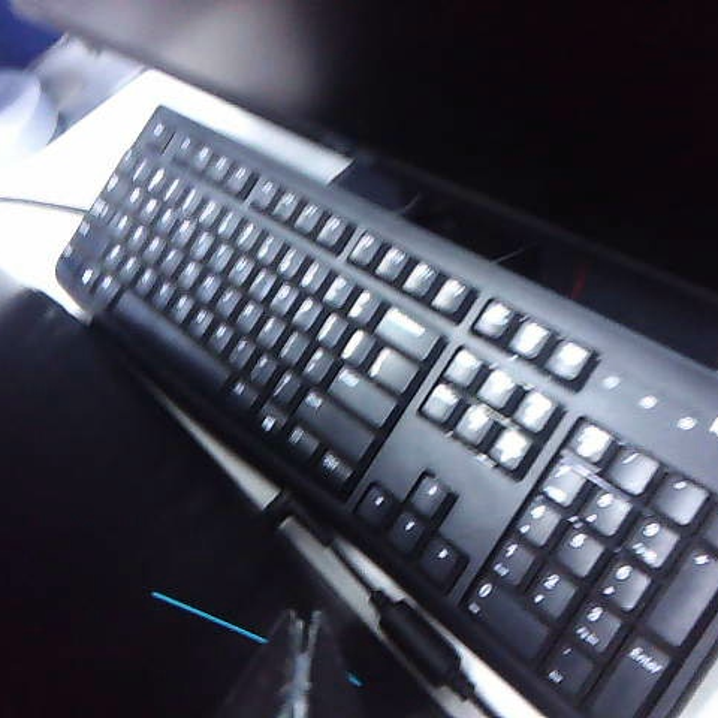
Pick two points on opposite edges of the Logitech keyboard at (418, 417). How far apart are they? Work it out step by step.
True span ≈ 13.0 cm
Endpoints: (352, 538), (502, 267)
Apparent span = sqrt((502 - 352)^2 + (538 - 267)^2) = 310 px
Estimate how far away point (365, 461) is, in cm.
28.5
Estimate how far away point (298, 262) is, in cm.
33.5
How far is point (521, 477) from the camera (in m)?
0.257
